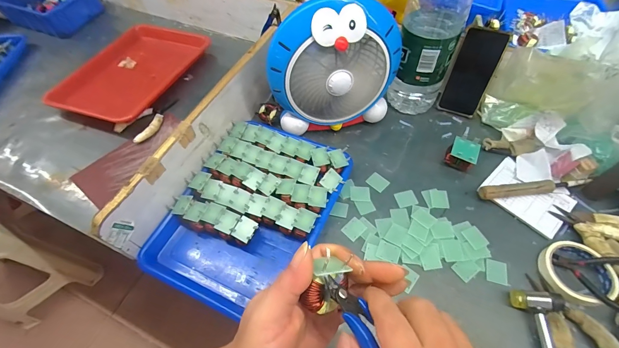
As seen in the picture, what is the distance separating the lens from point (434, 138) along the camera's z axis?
2.051 feet

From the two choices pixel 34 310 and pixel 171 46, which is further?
pixel 34 310

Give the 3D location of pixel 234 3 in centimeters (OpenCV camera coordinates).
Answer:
(-19.1, -43.4, 78.1)

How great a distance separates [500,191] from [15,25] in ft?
4.622

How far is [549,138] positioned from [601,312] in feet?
0.946

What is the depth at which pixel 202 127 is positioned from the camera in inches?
20.79

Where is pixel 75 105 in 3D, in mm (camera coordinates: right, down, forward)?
(-543, -159, 713)

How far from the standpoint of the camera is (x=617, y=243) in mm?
482

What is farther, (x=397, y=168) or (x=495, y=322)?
(x=397, y=168)

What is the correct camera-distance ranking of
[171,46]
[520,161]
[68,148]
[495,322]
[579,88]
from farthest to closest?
[171,46] > [68,148] > [520,161] > [579,88] > [495,322]

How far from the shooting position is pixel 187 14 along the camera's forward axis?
2.912 ft

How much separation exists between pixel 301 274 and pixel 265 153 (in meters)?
0.348

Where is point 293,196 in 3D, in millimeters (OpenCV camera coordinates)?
(-27, 38, 508)

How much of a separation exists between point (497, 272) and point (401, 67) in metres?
0.385

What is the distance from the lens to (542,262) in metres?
0.467

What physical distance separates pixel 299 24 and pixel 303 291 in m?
0.395

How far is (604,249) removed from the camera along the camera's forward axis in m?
0.466

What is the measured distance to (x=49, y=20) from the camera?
868 millimetres

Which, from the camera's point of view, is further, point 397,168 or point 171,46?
point 171,46

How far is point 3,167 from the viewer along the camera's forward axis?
0.632m

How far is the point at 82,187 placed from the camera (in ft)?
1.956

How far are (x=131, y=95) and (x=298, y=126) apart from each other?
442 millimetres

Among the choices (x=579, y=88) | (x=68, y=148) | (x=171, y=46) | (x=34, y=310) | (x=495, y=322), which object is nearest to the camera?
(x=495, y=322)
